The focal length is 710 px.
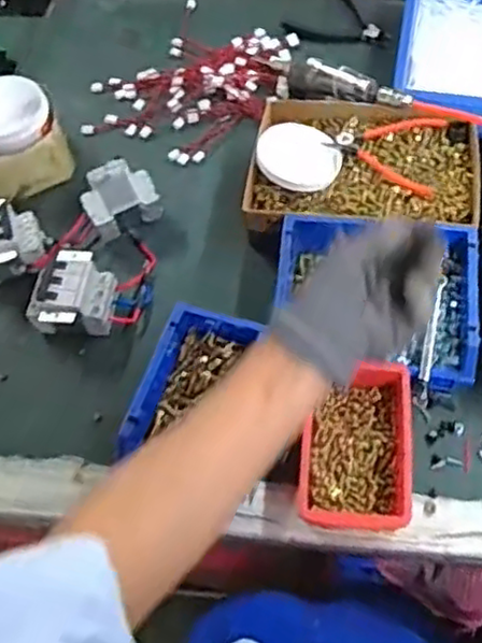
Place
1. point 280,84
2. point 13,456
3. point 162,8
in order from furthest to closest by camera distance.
point 162,8, point 280,84, point 13,456

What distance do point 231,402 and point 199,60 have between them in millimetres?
656

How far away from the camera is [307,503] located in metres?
0.66

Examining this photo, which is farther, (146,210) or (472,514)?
(146,210)

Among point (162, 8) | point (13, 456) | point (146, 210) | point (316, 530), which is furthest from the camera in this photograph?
point (162, 8)

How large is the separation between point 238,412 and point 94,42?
68.4 centimetres

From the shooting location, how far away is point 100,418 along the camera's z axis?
0.77 m

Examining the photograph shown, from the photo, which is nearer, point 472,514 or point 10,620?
point 10,620

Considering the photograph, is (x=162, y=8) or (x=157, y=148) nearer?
(x=157, y=148)

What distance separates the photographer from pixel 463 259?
0.75 meters

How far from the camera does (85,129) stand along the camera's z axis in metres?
0.94

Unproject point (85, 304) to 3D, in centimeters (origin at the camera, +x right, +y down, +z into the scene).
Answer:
(-15.7, -2.1, 77.1)

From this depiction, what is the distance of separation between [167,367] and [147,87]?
431 millimetres

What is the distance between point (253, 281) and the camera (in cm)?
85.2

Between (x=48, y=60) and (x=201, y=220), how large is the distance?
0.32 meters

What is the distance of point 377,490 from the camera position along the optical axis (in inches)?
27.28

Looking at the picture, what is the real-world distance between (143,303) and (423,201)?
0.33m

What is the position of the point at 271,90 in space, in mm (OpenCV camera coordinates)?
(40, -315, 944)

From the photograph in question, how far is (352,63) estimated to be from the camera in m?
0.95

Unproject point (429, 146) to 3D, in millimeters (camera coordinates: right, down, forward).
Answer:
(229, -211, 828)

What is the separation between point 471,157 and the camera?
0.81 m

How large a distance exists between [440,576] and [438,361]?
244 mm

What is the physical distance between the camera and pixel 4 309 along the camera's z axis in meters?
0.84
